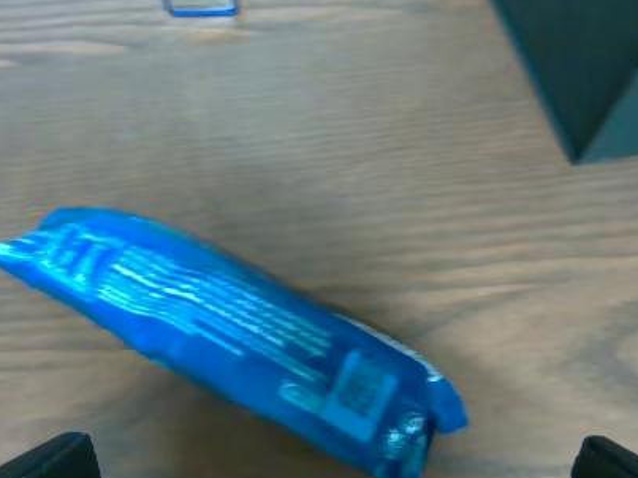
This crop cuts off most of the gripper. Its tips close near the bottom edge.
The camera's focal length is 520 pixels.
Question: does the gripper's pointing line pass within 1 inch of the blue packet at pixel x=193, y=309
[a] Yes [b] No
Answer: [b] No

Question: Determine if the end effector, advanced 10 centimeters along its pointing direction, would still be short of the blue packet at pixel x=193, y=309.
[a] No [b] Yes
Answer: [a] No

